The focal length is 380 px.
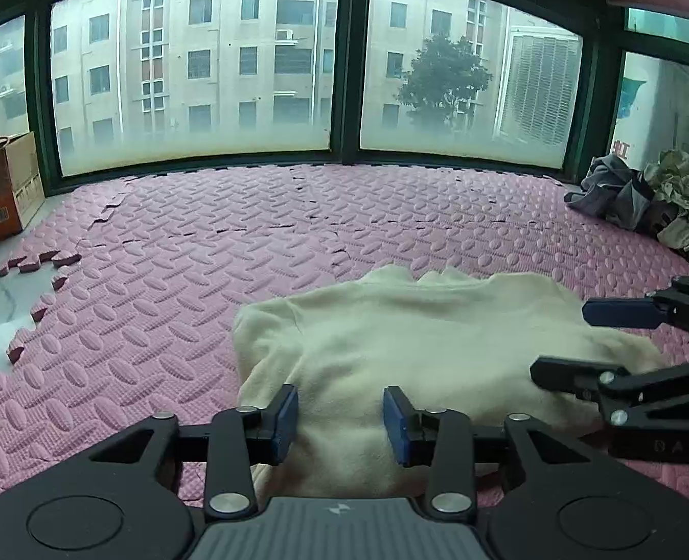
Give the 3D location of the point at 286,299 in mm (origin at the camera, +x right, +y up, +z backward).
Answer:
(-39, -13, -253)

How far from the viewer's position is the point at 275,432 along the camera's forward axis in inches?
3.97

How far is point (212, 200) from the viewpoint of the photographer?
48.4cm

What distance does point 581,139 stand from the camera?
0.78m

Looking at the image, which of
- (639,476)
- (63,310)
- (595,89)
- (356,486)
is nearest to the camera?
(639,476)

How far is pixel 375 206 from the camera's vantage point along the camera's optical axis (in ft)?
1.61

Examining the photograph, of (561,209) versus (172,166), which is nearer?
(561,209)

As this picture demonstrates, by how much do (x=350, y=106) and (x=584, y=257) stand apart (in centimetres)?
47.7

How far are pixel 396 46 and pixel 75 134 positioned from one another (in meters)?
0.65

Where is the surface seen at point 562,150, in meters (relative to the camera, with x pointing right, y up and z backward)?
(0.567, 0.346, -0.834)

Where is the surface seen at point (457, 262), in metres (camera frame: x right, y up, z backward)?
(0.113, 0.018, -0.370)

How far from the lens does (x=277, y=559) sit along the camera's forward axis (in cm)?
4.5

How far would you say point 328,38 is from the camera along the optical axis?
604mm

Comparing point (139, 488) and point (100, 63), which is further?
point (100, 63)

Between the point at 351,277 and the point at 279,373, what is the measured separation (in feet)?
0.56

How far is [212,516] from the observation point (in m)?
0.06

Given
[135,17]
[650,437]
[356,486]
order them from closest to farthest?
[650,437] → [356,486] → [135,17]

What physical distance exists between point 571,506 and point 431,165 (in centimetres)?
76.1

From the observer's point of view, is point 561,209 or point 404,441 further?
point 561,209

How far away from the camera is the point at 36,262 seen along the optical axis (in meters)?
0.34

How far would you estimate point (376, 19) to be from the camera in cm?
59.6

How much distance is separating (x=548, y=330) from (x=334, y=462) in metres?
0.17

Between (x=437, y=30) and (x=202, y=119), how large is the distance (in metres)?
0.49
